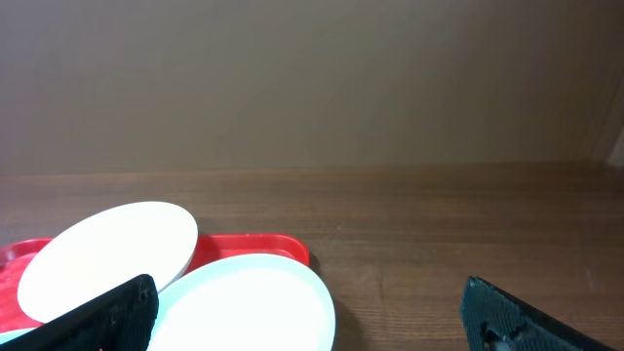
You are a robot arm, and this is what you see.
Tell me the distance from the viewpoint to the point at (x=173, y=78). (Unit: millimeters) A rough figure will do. ~559 mm
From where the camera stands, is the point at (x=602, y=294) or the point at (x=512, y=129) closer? The point at (x=602, y=294)
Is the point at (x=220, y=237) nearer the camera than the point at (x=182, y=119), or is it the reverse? The point at (x=220, y=237)
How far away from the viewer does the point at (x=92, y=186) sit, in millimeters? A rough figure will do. ~592 mm
